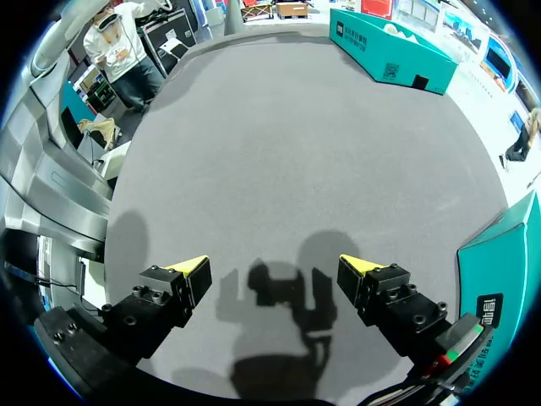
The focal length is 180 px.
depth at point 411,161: 226 mm
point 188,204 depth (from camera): 239 mm
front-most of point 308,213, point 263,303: Point 263,303
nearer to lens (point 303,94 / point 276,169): Point 276,169
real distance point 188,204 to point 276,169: 136 mm
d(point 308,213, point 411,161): 198 mm
